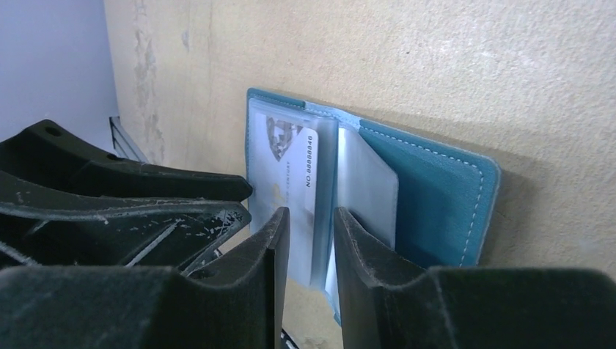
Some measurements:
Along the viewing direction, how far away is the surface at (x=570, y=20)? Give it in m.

0.08m from the camera.

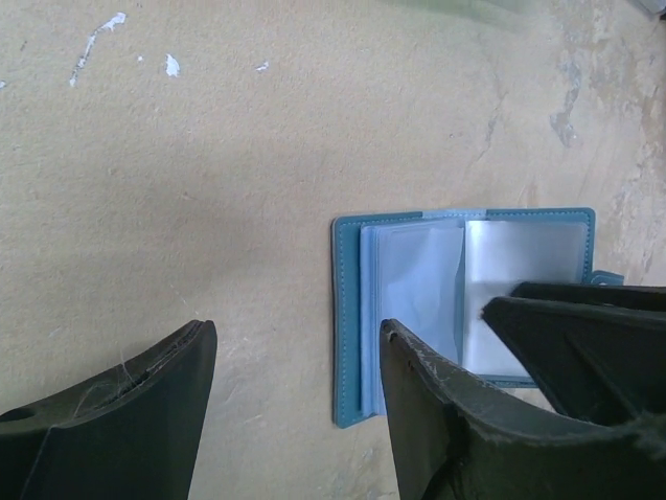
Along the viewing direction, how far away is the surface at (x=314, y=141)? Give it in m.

0.20m from the camera.

